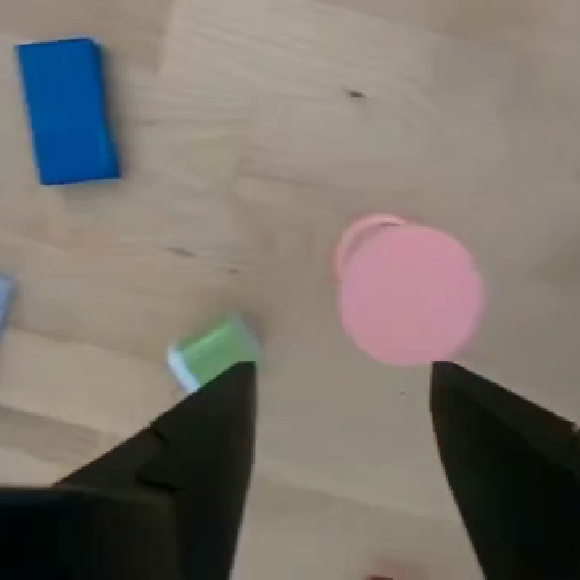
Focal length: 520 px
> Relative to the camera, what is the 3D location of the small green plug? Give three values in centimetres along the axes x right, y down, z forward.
(-3.5, 2.5, 22.8)
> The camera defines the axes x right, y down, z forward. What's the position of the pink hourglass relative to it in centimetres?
(3.3, 0.0, 15.1)
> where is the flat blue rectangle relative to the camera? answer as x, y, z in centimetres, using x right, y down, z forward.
(-9.4, -7.7, 21.6)
